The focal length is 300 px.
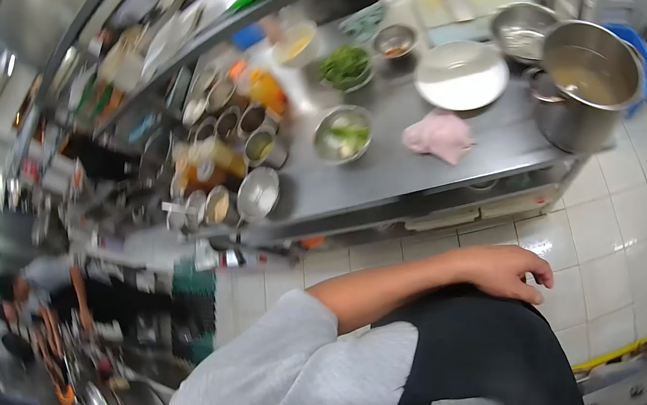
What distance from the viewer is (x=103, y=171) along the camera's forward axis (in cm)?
166.2

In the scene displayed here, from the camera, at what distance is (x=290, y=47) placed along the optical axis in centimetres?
91.9

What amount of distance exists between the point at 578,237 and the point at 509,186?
24.16 inches

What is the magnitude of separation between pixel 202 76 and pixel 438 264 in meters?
1.289

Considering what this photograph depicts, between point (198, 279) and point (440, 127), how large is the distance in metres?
1.986

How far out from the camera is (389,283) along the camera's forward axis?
36.2cm

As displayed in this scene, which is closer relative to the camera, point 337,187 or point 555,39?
point 555,39

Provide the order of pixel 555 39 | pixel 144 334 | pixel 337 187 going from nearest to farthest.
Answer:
pixel 555 39
pixel 337 187
pixel 144 334

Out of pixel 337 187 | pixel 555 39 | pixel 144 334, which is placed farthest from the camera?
pixel 144 334

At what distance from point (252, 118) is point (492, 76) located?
75.3cm

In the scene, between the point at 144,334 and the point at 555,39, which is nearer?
the point at 555,39

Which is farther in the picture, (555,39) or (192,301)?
(192,301)

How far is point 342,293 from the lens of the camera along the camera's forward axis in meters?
0.380

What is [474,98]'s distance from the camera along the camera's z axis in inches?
26.36

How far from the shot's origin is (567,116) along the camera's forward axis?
1.547ft

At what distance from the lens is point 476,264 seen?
33.2 centimetres

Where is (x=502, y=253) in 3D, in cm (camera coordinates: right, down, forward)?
(22.8, 6.9, 33.3)

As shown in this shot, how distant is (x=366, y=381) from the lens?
0.188m

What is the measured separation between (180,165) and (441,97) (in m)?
0.835

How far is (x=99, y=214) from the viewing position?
6.842 ft

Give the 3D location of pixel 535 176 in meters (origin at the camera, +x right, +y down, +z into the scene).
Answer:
(0.751, -0.085, 0.870)

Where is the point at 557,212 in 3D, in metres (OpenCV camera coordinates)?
(1.155, 0.067, 1.157)

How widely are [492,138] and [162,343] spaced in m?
2.523
